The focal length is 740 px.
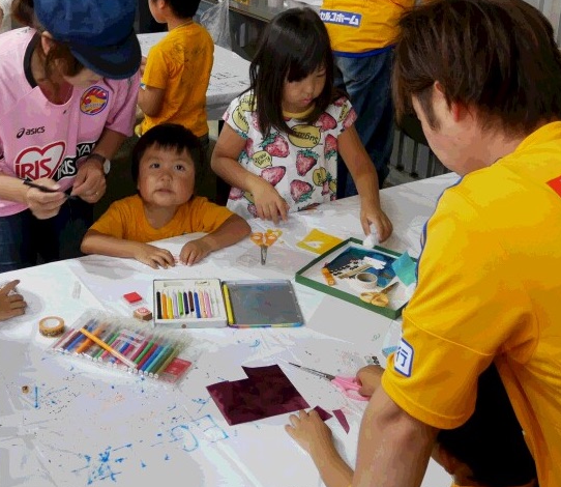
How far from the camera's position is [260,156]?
2.31m

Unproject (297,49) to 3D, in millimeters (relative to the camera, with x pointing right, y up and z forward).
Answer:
(49, 560, 2124)

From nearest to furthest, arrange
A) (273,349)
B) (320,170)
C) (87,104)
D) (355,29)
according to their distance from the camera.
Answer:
(273,349) → (87,104) → (320,170) → (355,29)

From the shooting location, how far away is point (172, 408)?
4.41 feet

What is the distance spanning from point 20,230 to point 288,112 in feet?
2.83

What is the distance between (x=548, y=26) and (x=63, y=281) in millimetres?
1180

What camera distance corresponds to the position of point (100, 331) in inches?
60.2

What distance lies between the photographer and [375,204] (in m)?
2.14

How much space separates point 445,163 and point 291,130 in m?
1.22

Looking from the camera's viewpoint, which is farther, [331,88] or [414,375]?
[331,88]

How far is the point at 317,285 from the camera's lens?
1.75 metres

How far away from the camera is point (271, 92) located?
218 cm

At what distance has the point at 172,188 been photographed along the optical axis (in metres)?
2.08

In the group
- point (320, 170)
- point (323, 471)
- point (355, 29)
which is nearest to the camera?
point (323, 471)

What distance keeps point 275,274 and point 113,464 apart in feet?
2.38

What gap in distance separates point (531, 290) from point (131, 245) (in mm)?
1236

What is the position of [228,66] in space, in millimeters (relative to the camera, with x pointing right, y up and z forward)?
(-266, 897, 3740)

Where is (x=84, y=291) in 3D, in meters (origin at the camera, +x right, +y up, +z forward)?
(-0.45, -0.11, 1.69)

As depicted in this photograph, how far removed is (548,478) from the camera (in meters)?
0.97

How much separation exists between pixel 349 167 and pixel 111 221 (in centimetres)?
78

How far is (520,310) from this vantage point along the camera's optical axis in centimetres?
83

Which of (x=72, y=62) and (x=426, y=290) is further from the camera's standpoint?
(x=72, y=62)

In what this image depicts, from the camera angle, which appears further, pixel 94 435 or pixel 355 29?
pixel 355 29
